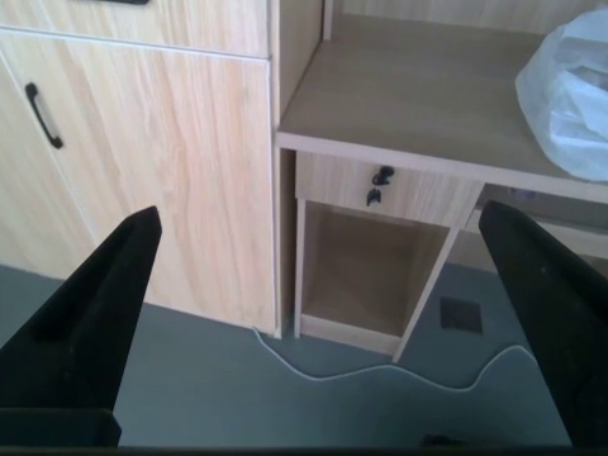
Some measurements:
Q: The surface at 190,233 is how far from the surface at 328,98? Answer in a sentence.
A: From the surface at 328,98 to the surface at 190,233 it is 384 millimeters.
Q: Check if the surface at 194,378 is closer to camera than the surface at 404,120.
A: Nope.
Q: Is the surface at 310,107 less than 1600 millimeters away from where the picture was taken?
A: Yep.
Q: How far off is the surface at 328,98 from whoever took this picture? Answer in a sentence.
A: From the lens, the surface at 328,98 is about 699 millimeters away.
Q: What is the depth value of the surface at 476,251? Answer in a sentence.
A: The surface at 476,251 lies at roughly 1254 millimeters from the camera.
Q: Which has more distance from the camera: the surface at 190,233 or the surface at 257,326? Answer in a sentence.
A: Of the surface at 257,326 and the surface at 190,233, the one sitting further away is the surface at 257,326.
